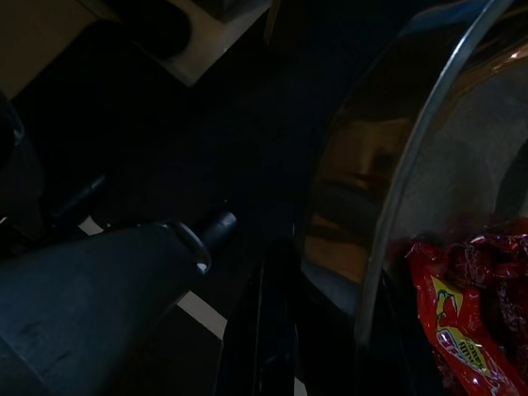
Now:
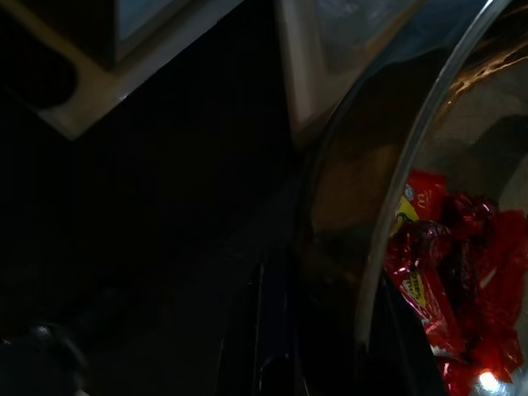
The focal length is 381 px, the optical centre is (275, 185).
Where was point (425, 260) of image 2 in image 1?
moved
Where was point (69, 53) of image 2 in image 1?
[182, 6]
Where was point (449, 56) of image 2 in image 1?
on the gripper
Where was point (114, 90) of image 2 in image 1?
[223, 38]
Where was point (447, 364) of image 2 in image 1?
out of view
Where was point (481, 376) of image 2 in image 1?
out of view
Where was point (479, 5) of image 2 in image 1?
on the gripper
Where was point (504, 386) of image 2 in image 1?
out of view
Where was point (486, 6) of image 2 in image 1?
on the gripper
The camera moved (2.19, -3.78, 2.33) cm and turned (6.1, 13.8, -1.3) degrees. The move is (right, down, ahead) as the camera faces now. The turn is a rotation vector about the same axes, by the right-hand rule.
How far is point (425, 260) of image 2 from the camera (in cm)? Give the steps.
In image 1: it moved, so can't triangulate
Depth ≈ 14.6 cm
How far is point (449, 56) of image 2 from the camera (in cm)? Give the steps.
In image 1: it moves with the camera, so can't triangulate
Depth ≈ 6.3 cm
